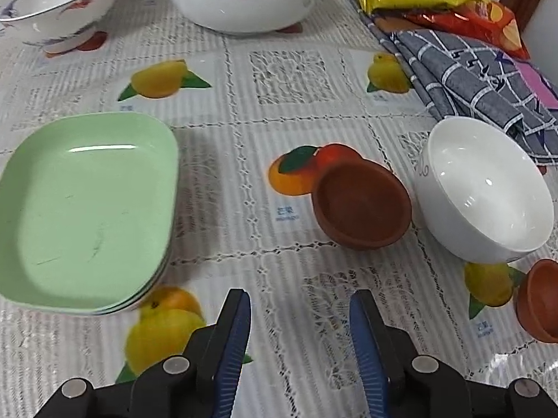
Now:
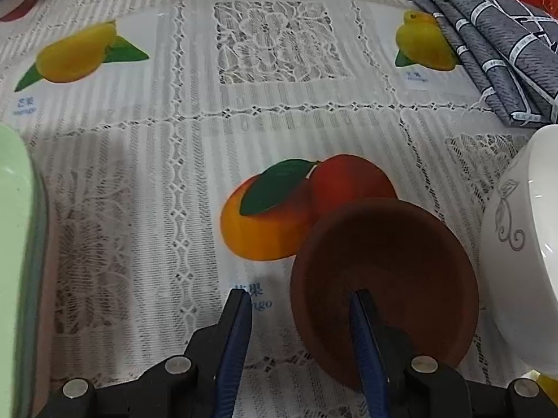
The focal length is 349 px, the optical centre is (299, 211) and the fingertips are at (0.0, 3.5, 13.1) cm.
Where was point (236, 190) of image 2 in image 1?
[275, 161]
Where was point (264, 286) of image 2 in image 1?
[294, 208]
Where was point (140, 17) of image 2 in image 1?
[200, 59]
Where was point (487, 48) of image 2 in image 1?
[429, 75]
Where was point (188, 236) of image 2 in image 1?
[250, 182]
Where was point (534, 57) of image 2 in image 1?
[457, 78]
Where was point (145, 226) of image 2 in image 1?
[225, 178]
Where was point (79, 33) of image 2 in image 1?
[158, 66]
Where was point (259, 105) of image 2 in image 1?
[284, 116]
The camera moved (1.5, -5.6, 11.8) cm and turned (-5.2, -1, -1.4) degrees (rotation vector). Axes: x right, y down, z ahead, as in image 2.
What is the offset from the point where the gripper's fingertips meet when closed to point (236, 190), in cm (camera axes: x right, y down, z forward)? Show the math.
Match in image 1: (275, 161)
Lens distortion: small
Without the rotation = (275, 161) rotated by (5.2, 1, 1.4) degrees = (282, 128)
Disparity in y = 128 - 190 = -62 px
Pixels from centre = 128 - 211 = -83 px
Depth = (focal length × move down - pixels from centre × move ahead) / disparity = (349 × (-5.6) - (-83) × 11.8) / (-62) = (-1954.4 - (-979.4)) / (-62) = -975 / (-62) = 15.7 cm
Right of the camera = (x - centre x) × depth / focal length = (236 - 299) × 15.7 / 349 = -2.8 cm
Down from the camera = (y - centre y) × depth / focal length = (190 - 211) × 15.7 / 349 = -0.9 cm
Offset = (right, down, depth) - fingertips = (-2.8, -0.9, 15.7) - (0.0, 3.5, 13.1) = (-2.8, -4.4, 2.6) cm
Between the fingers? no
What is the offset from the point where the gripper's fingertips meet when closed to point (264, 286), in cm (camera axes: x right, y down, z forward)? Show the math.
Match in image 1: (294, 208)
Lens distortion: small
Without the rotation = (294, 208) rotated by (5.2, 1, 1.4) degrees = (301, 176)
Disparity in y = 176 - 286 = -110 px
Pixels from centre = 176 - 211 = -35 px
Depth = (focal length × move down - pixels from centre × move ahead) / disparity = (349 × (-5.6) - (-35) × 11.8) / (-110) = (-1954.4 - (-413)) / (-110) = -1541.4 / (-110) = 14.0 cm
Right of the camera = (x - centre x) × depth / focal length = (264 - 299) × 14.0 / 349 = -1.4 cm
Down from the camera = (y - centre y) × depth / focal length = (286 - 211) × 14.0 / 349 = 3.0 cm
Offset = (right, down, depth) - fingertips = (-1.4, 3.0, 14.0) - (0.0, 3.5, 13.1) = (-1.4, -0.5, 0.9) cm
Between the fingers? maybe
